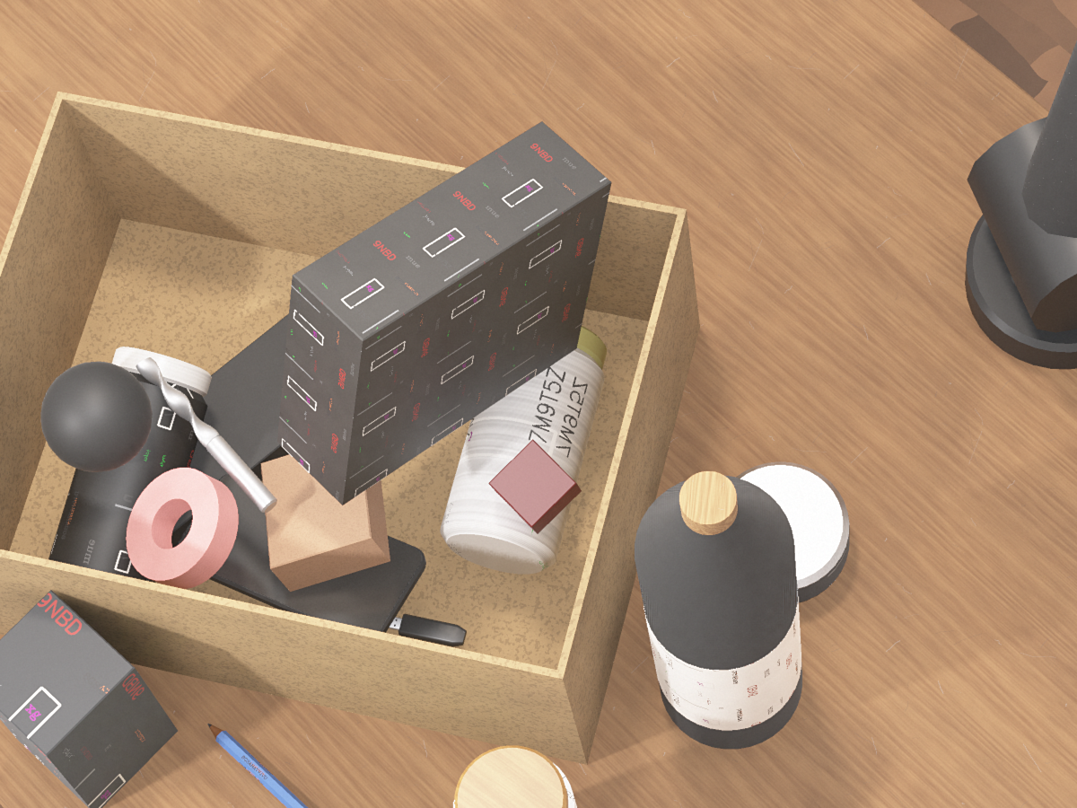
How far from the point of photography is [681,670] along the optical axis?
1.78 metres

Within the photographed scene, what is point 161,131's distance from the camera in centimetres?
193.7

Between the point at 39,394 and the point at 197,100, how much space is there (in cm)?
24.9

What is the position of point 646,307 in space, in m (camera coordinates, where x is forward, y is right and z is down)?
(1.997, 0.069, -0.062)

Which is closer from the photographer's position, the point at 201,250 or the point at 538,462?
the point at 538,462

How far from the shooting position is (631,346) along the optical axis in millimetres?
2011

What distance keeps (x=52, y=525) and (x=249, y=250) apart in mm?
226

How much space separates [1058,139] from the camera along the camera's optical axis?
5.921 feet

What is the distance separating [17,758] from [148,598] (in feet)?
0.64

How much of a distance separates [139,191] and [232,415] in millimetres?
165

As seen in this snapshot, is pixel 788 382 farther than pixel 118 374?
Yes

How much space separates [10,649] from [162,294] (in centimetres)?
31.6

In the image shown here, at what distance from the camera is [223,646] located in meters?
1.87

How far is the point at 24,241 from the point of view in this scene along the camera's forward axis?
191.5 centimetres

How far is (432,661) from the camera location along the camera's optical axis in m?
1.79

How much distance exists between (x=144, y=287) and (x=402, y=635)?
305 mm

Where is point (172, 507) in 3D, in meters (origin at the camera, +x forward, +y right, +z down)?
(1.896, -0.222, 0.063)

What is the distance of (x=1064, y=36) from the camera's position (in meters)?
2.84

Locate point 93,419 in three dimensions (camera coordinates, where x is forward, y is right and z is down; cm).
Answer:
(185.2, -26.4, 0.9)

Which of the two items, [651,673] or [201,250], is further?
[201,250]

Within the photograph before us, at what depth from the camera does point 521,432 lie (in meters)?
1.92
